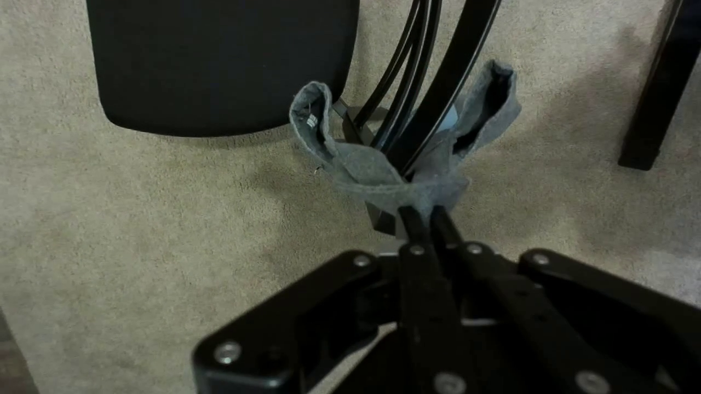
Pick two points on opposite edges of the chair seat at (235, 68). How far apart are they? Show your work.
True span ≈ 41.0 cm
Endpoints: (96, 68), (348, 68)
Apparent span = 348 - 96 = 252 px
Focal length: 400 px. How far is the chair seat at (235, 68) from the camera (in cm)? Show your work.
Depth = focal length · true span / apparent span = 400 · 41.0 / 252 = 65.1 cm
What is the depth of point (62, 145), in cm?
121.2
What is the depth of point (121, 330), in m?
1.370
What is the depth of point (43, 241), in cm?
130.7
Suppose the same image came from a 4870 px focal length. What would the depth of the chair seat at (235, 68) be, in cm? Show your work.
Depth = focal length · true span / apparent span = 4870 · 41.0 / 252 = 792.3 cm
